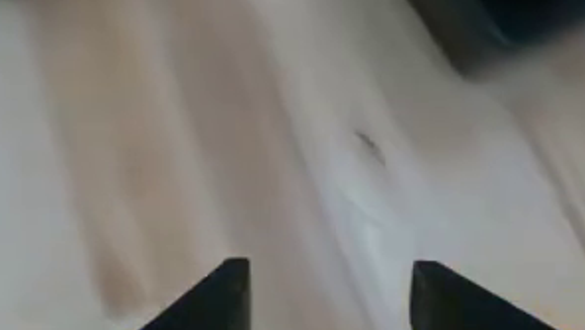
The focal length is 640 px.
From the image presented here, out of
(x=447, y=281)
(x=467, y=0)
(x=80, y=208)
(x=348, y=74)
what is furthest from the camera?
(x=348, y=74)

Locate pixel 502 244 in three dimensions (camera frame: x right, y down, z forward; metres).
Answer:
(0.071, 0.027, 0.218)

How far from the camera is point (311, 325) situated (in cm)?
20.5

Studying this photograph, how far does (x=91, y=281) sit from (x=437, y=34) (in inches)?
5.77

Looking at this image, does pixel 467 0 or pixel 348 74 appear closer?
pixel 467 0

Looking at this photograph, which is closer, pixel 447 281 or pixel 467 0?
pixel 447 281

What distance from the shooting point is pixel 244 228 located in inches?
8.44

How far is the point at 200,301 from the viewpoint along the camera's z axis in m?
0.086

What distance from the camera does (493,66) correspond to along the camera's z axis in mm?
235

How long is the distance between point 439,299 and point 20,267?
16.0 cm

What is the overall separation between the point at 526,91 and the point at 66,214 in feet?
0.552

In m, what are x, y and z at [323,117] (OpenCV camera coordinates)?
(0.011, -0.017, 0.229)

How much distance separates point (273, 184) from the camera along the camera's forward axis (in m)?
0.220

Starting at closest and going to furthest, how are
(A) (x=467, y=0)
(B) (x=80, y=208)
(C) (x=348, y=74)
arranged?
1. (A) (x=467, y=0)
2. (B) (x=80, y=208)
3. (C) (x=348, y=74)

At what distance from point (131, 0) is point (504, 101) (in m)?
0.143

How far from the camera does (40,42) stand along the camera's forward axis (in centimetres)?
23.3

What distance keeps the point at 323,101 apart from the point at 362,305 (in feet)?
0.239

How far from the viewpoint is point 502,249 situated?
21.7 centimetres

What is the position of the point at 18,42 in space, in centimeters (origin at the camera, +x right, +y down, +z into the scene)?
(-10.0, -4.5, 23.2)

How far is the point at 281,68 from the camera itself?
235mm

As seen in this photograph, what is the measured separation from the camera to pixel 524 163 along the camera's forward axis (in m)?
0.228

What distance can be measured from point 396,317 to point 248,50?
0.108m
